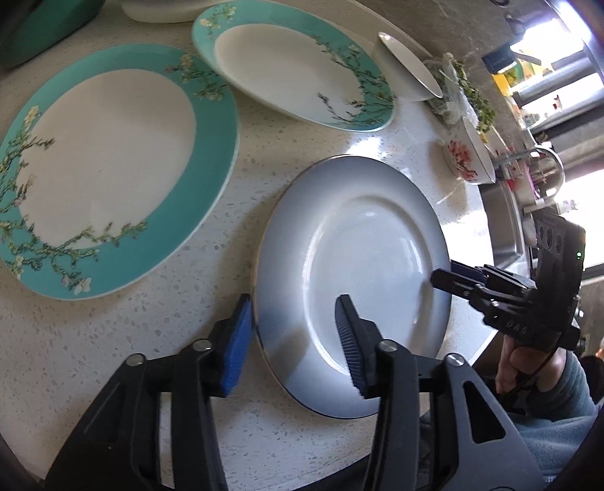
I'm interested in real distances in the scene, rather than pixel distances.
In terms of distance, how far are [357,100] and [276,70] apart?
0.086m

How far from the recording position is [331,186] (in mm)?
147

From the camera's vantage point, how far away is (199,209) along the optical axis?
0.353 feet

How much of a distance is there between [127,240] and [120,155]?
0.058 m

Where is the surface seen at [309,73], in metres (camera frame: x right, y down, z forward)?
(0.016, -0.176, 0.196)

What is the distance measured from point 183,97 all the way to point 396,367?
0.195 meters

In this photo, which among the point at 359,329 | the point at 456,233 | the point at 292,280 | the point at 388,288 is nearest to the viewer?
the point at 359,329

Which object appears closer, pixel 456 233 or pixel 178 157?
pixel 178 157

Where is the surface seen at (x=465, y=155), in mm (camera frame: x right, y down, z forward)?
(256, -130, 262)

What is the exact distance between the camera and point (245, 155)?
148 millimetres

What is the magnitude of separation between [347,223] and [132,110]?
0.564 ft

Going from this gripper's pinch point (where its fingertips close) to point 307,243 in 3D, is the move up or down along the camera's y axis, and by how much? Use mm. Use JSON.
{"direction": "up", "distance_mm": 34}

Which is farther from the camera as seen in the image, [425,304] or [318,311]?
[425,304]

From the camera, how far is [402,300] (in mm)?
169

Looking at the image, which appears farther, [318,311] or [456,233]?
[456,233]

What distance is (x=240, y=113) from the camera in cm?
15.1

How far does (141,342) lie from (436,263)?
0.241 m

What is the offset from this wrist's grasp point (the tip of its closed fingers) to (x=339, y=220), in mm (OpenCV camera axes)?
(30, -49, 21)

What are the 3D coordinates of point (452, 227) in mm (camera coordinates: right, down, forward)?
(214, -21, 263)

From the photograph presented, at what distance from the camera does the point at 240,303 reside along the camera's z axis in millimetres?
107

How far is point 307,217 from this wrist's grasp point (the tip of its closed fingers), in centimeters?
5.0

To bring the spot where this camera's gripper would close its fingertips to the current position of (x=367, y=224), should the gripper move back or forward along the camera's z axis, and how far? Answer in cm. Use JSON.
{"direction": "forward", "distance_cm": 3.7}

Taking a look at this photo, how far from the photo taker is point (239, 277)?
131 millimetres

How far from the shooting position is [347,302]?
108 millimetres

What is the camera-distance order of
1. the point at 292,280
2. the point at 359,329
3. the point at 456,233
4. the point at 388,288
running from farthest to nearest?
the point at 456,233 > the point at 388,288 > the point at 292,280 > the point at 359,329

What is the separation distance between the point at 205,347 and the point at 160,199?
0.084 meters

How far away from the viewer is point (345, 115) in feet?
0.614
